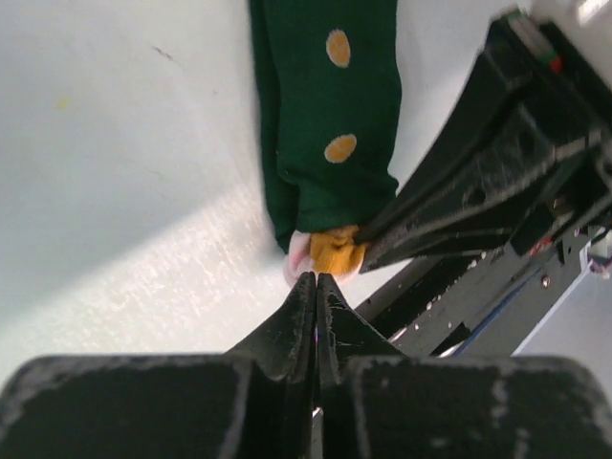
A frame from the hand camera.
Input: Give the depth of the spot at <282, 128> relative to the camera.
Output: 19.2 cm.
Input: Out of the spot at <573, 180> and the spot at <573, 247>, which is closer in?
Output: The spot at <573, 180>.
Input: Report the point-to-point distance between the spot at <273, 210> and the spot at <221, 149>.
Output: 4.0 cm.
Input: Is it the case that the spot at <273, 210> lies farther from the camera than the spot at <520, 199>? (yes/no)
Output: Yes.
